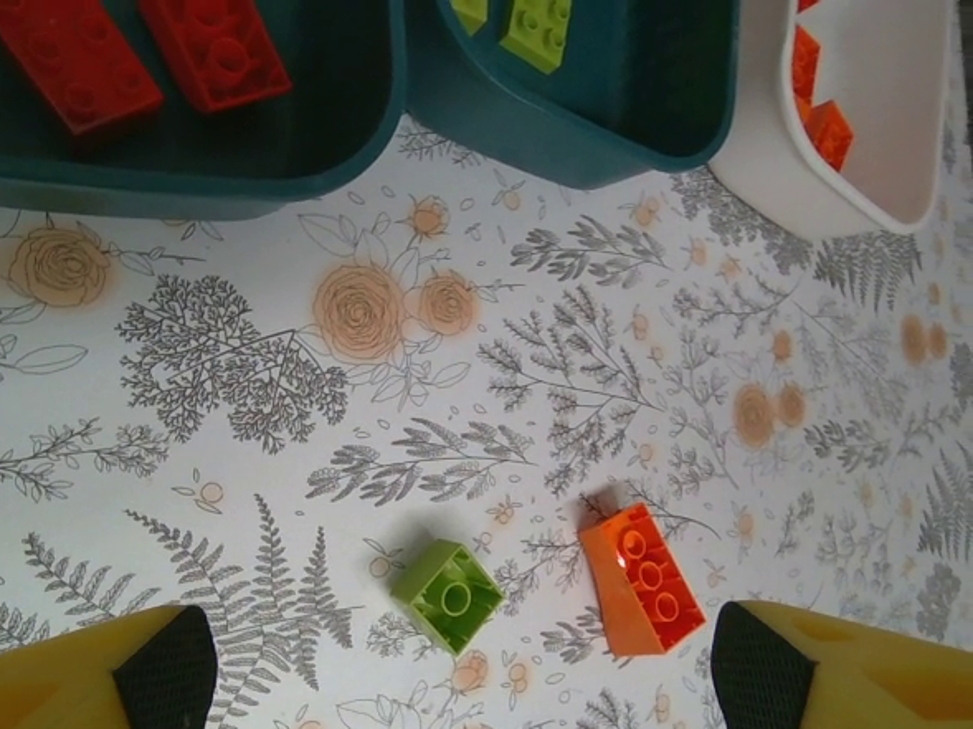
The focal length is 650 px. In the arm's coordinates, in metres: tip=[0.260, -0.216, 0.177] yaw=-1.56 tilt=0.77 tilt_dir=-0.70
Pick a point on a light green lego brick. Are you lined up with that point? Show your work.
Light green lego brick: pixel (537, 28)
Spot straight below the gripper: (219, 536)
Offset right in the image ≈ 0.134 m
Offset up in the image ≈ 0.229 m
Image right, in the arm's axes = (cos(yaw), sin(yaw)) = (cos(-1.56), sin(-1.56)) = (0.011, -1.000)
Image up, in the arm's axes = (-sin(yaw), cos(yaw)) = (1.000, 0.011)
Move = offset right · image right + offset up · image up = 0.134 · (0.011, -1.000) + 0.229 · (1.000, 0.011) = (0.230, -0.131) m
Target = tip + move = (0.260, -0.216) + (0.230, -0.131) = (0.490, -0.347) m
Distance to move = √(0.230² + (-0.131)²) = 0.265 m
Lined up (within 0.02 m)? 0.265 ≥ 0.02, so no
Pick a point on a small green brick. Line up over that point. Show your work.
Small green brick: pixel (446, 590)
Spot straight below the gripper: (219, 536)
Offset right in the image ≈ 0.087 m
Offset up in the image ≈ -0.027 m
Image right, in the arm's axes = (cos(yaw), sin(yaw)) = (cos(-1.56), sin(-1.56)) = (0.011, -1.000)
Image up, in the arm's axes = (-sin(yaw), cos(yaw)) = (1.000, 0.011)
Move = offset right · image right + offset up · image up = 0.087 · (0.011, -1.000) + (-0.027) · (1.000, 0.011) = (-0.026, -0.087) m
Target = tip + move = (0.260, -0.216) + (-0.026, -0.087) = (0.234, -0.303) m
Distance to move = √((-0.026)² + (-0.087)²) = 0.091 m
Lined up before moving (within 0.02 m)? 0.091 ≥ 0.02, so no
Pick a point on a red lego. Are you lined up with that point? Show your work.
Red lego: pixel (215, 42)
Spot straight below the gripper: (219, 536)
Offset right in the image ≈ -0.011 m
Offset up in the image ≈ 0.167 m
Image right, in the arm's axes = (cos(yaw), sin(yaw)) = (cos(-1.56), sin(-1.56)) = (0.011, -1.000)
Image up, in the arm's axes = (-sin(yaw), cos(yaw)) = (1.000, 0.011)
Move = offset right · image right + offset up · image up = -0.011 · (0.011, -1.000) + 0.167 · (1.000, 0.011) = (0.167, 0.013) m
Target = tip + move = (0.260, -0.216) + (0.167, 0.013) = (0.427, -0.203) m
Distance to move = √(0.167² + 0.013²) = 0.168 m
Lined up (within 0.02 m)? 0.168 ≥ 0.02, so no
